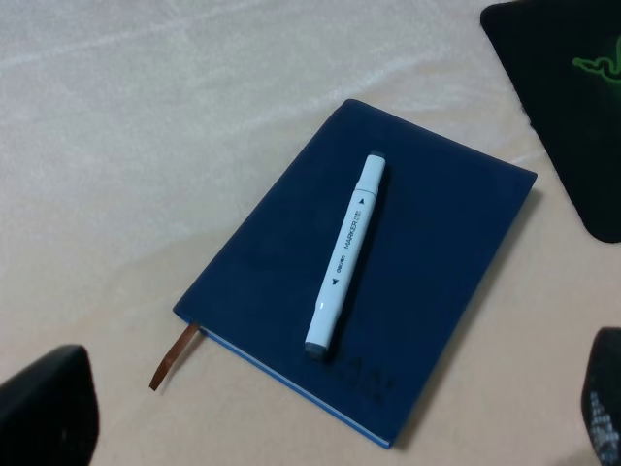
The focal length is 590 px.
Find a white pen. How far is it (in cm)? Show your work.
Position in the image: (342, 266)
Edges: (333, 251), (356, 258)
Size in pixels = √((356 - 333)² + (258 - 251)²) = 24 px
Physical size ≈ 1.5 cm
Depth = focal length · physical size / size in pixels = 590 · 1.5 / 24 = 36.9 cm
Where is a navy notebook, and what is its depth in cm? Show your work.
Position in the image: (449, 199)
Edges: (270, 190), (462, 312)
Size in pixels = √((462 - 270)² + (312 - 190)²) = 227 px
Physical size ≈ 15.0 cm
Depth = focal length · physical size / size in pixels = 590 · 15.0 / 227 = 39.0 cm
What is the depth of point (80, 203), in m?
0.41
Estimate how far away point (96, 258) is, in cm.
38.8
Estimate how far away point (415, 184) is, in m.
0.40
